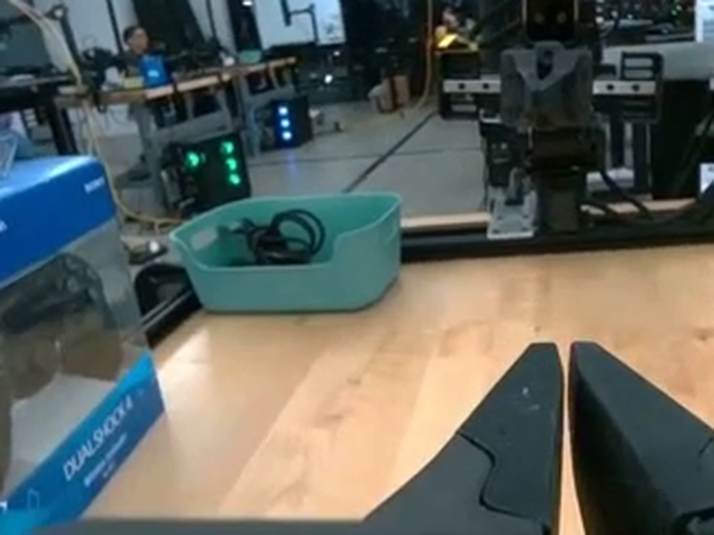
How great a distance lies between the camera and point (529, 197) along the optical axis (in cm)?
84.3

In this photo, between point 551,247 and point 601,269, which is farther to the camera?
point 551,247

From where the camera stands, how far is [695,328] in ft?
1.668

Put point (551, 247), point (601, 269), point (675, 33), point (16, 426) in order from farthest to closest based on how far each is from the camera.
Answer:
point (675, 33) > point (551, 247) > point (601, 269) > point (16, 426)

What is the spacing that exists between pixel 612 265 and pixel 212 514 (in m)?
0.434

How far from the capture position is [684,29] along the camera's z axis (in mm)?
1485

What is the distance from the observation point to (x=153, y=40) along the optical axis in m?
5.264

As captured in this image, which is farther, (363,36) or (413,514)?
(363,36)

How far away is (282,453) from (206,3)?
18.673 feet

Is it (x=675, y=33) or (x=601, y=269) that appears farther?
(x=675, y=33)

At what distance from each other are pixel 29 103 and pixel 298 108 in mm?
2039

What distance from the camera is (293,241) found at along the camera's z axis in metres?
0.726

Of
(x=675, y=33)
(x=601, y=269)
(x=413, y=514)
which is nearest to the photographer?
(x=413, y=514)

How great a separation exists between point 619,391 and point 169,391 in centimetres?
51.8

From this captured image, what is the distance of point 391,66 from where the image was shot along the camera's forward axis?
18.851 ft

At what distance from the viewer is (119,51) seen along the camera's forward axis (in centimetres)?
513.1

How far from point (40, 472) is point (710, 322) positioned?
1.494 ft

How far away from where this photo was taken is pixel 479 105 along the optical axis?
0.589m

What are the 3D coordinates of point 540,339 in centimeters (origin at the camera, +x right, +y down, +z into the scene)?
(14.4, 5.7, 54.1)

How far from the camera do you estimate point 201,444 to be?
0.483 meters

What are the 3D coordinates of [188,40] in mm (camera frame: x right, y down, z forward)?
(-1184, -1648, 5420)

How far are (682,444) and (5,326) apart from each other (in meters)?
0.381

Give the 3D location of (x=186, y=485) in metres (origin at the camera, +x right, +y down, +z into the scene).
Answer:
(-0.097, 0.129, 0.442)
